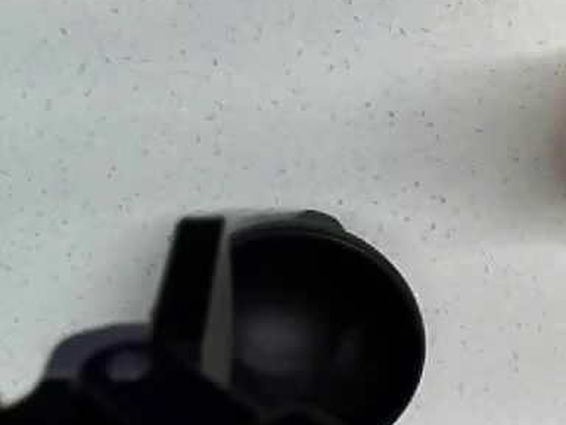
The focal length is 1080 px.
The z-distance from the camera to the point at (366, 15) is forty-nine centimetres.
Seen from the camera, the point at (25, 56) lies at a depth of fifty-one centimetres.
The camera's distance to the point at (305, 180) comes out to fifty-three centimetres.
